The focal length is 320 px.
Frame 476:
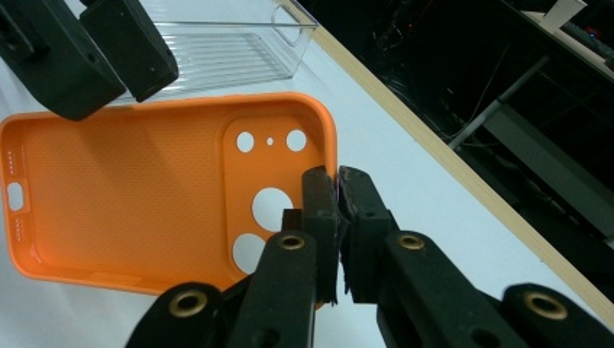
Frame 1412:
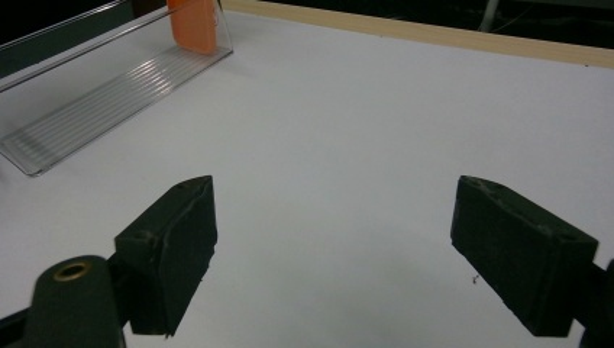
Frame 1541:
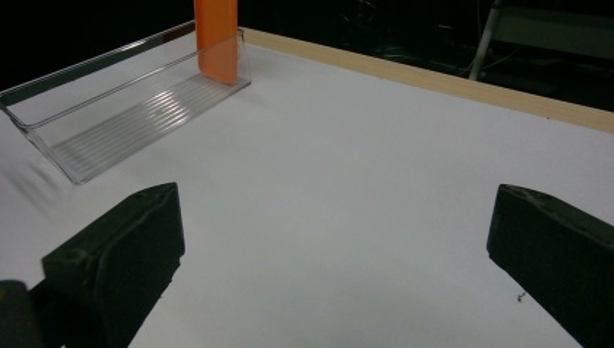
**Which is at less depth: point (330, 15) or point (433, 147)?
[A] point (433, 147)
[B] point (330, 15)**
[A]

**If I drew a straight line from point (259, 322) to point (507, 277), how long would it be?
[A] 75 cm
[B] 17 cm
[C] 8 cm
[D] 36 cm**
[B]

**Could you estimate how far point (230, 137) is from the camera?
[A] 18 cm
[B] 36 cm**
[B]

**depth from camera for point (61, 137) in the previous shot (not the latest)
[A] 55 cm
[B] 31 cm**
[B]

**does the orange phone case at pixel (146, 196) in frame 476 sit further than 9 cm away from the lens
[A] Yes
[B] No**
[A]

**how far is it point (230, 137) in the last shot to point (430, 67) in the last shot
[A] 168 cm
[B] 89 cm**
[A]

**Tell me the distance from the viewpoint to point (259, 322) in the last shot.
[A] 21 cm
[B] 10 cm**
[A]

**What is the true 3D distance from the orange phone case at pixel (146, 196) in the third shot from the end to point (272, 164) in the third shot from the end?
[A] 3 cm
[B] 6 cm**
[B]

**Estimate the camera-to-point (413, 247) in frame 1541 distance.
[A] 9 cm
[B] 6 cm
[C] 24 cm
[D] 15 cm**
[C]

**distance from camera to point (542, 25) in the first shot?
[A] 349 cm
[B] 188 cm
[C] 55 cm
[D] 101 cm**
[D]

